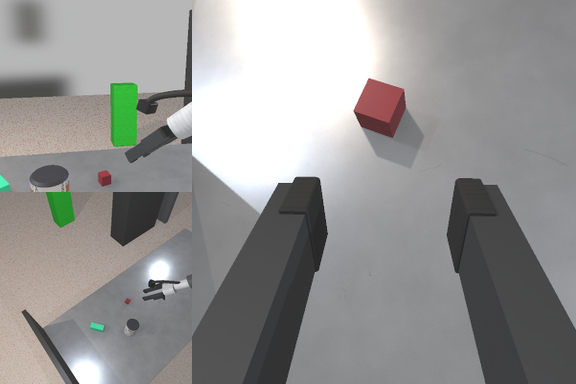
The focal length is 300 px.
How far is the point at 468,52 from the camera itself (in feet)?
0.708

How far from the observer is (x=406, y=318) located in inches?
7.27

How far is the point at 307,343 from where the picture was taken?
0.189m

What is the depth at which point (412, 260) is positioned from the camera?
19.1 centimetres

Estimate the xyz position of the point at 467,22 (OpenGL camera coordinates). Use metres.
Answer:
(0.064, 0.130, -0.221)

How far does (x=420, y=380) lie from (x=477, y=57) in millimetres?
218

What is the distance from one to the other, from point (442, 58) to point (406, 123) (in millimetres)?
58

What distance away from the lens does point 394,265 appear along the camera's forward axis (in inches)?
7.56

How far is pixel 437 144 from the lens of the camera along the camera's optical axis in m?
0.205

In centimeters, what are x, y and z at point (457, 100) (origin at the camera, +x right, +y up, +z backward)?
(5.3, 6.6, -20.9)

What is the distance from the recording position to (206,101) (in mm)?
237

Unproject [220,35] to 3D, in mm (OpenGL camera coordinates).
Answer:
(-140, 134, -249)

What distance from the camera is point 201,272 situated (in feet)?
0.681

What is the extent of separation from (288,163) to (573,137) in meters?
0.198

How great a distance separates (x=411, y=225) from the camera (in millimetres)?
196
